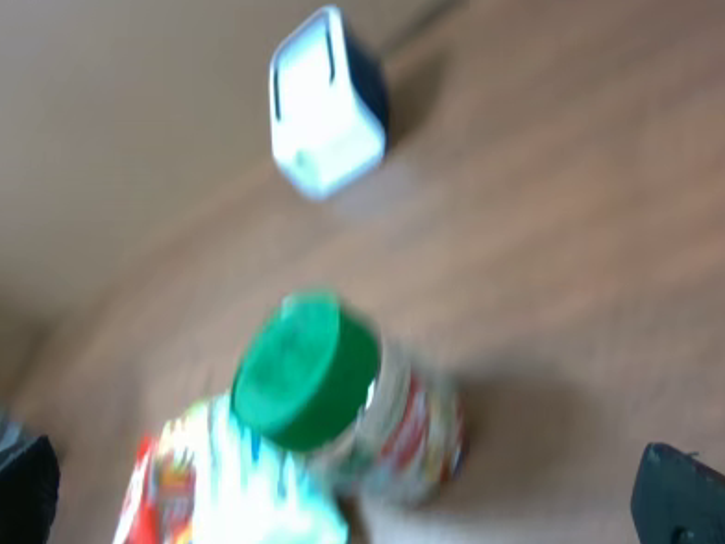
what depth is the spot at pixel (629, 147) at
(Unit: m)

0.294 m, roughly.

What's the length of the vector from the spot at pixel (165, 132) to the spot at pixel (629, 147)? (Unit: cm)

54.5 cm

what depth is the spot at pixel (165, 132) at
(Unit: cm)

68.9 cm.

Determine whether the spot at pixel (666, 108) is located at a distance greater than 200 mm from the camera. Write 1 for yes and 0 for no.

1

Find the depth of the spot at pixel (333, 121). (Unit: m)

I'd say 0.456 m.

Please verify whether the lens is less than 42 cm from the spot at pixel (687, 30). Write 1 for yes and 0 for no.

1

